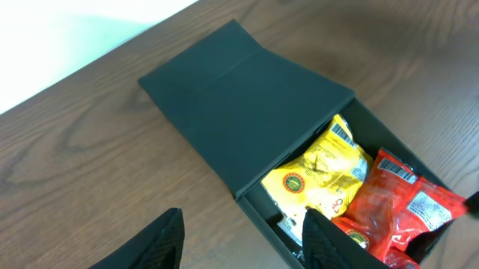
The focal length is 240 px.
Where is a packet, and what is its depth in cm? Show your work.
Location: (316, 182)
Opposite edges: (298, 158), (344, 211)
Apparent span = sqrt((344 - 298)**2 + (211 - 158)**2) = 70 px
True span ~ 8.6 cm
Depth = focal length * true span / apparent span = 240 * 8.6 / 70 = 29.5 cm
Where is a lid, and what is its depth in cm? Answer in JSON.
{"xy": [247, 104], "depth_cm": 34.1}
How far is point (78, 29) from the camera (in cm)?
36.1
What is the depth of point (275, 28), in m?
0.437
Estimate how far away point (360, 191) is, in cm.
30.3
